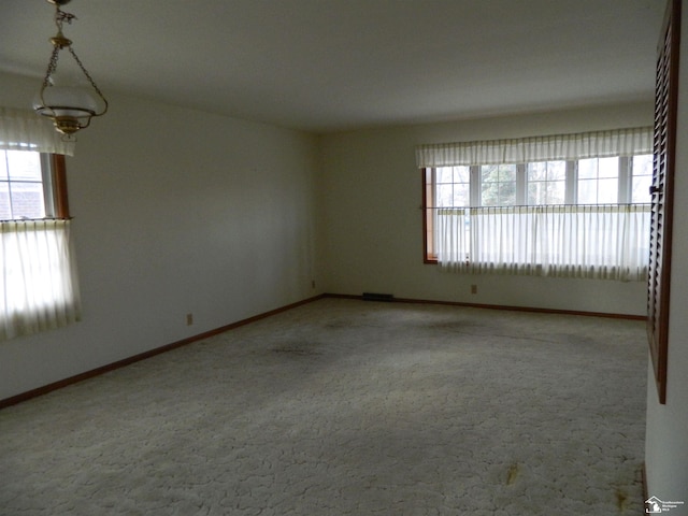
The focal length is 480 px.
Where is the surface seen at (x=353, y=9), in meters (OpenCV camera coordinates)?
(0.05, -1.26, 2.45)

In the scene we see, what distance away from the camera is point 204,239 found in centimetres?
503

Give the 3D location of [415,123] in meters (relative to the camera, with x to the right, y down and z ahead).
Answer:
(0.89, -1.69, 6.04)

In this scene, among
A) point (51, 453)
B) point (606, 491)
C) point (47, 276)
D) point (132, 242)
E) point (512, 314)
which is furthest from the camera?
point (512, 314)

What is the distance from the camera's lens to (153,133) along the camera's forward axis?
175 inches

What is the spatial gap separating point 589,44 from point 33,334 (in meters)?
4.36

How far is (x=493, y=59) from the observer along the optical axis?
133 inches

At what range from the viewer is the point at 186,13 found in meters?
2.47

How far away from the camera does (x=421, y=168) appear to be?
6.19 meters

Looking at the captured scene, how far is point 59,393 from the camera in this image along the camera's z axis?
3.59m

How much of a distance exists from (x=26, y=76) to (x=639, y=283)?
594cm

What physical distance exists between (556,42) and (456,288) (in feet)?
11.9

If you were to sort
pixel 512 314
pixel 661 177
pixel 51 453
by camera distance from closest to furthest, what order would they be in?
pixel 661 177, pixel 51 453, pixel 512 314

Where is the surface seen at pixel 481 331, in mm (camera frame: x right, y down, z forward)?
(1413, 759, 4977)

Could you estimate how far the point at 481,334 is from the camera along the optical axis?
4859mm

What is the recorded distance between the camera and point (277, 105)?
188 inches

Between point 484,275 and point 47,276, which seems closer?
point 47,276

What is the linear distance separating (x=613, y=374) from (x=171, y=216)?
4.04m

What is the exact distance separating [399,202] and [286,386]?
347 cm

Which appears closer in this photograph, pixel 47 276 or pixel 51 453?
pixel 51 453

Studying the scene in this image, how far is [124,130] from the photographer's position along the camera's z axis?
13.7 feet

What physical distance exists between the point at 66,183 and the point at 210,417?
2152 millimetres

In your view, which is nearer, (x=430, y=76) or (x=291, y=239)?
(x=430, y=76)
